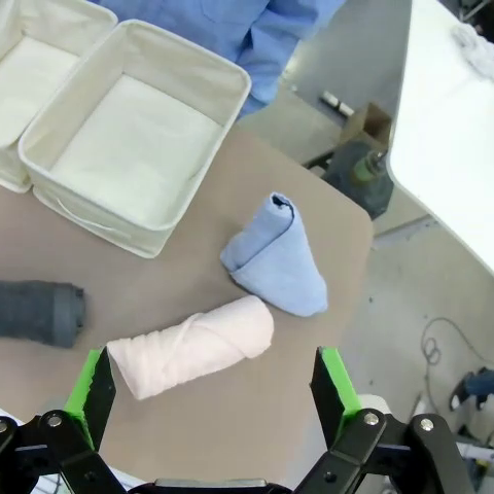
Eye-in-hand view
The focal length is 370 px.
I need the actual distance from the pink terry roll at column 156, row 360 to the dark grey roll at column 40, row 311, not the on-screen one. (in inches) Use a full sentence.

The distance from the pink terry roll at column 156, row 360 to the dark grey roll at column 40, row 311 is 6.2 inches.

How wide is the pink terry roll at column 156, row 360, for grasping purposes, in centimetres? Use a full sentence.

From the image, the width of the pink terry roll at column 156, row 360 is estimated at 7.9 centimetres.

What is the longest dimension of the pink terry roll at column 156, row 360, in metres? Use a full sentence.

The length of the pink terry roll at column 156, row 360 is about 0.216 metres.

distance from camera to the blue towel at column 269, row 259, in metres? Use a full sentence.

In camera coordinates, the blue towel at column 269, row 259 has a depth of 0.477 metres.

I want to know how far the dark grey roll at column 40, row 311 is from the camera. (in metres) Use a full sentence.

The camera sees the dark grey roll at column 40, row 311 at a depth of 0.425 metres.

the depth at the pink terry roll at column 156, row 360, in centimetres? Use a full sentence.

Seen from the camera, the pink terry roll at column 156, row 360 lies at a depth of 44.8 centimetres.

